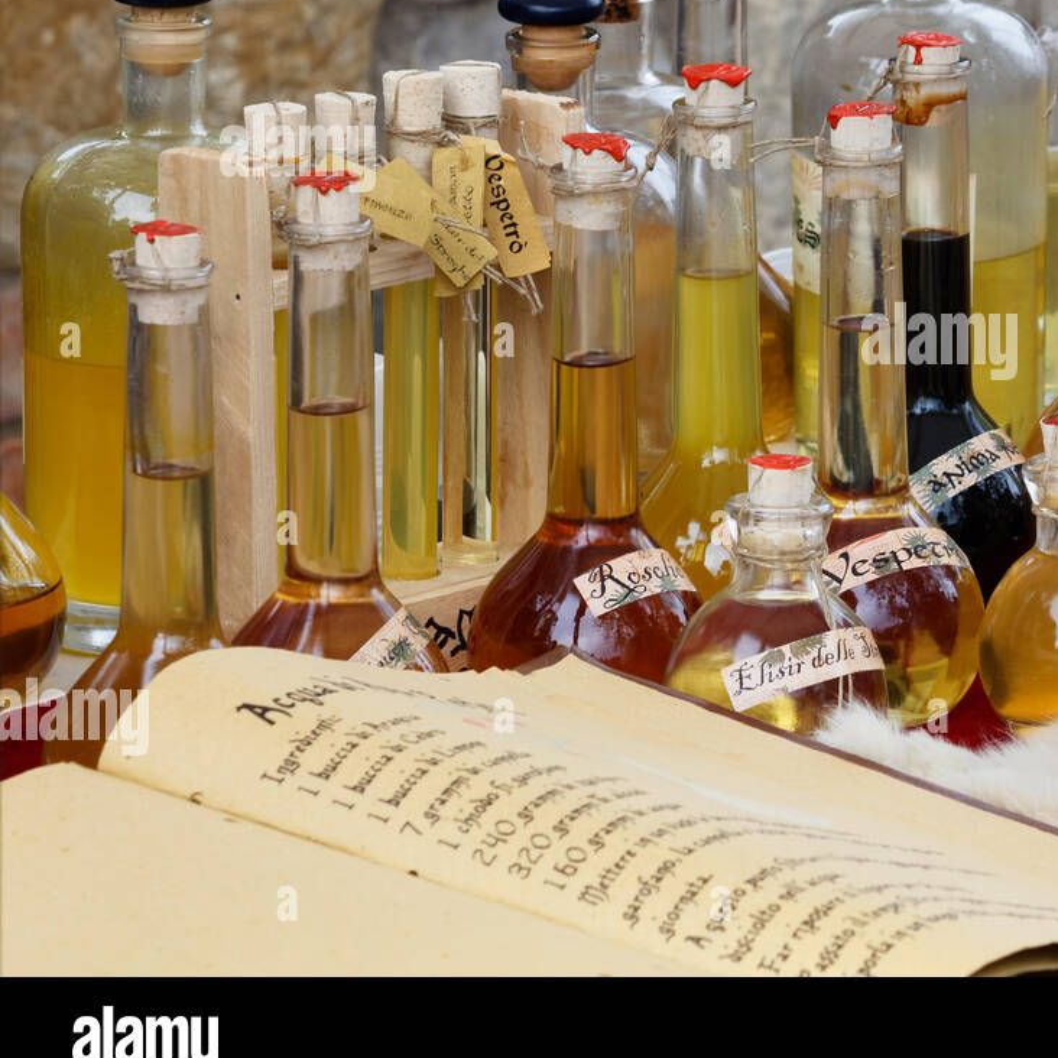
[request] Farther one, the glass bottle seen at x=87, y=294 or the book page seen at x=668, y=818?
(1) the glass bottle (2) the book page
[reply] (1)
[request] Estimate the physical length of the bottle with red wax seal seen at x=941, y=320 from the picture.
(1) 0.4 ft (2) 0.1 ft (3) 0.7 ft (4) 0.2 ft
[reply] (3)
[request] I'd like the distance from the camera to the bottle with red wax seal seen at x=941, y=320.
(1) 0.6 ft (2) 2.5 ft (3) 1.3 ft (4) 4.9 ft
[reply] (4)
